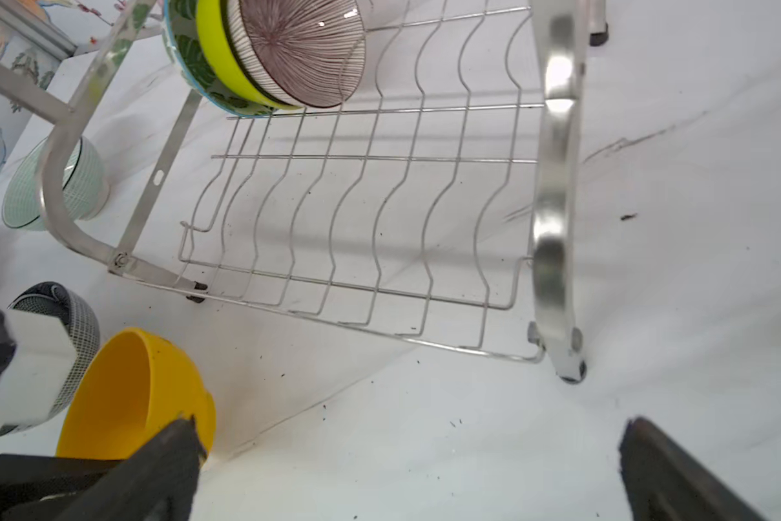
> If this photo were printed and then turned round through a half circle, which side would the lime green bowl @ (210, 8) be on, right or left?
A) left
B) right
B
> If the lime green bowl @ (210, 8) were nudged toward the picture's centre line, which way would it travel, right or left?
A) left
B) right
B
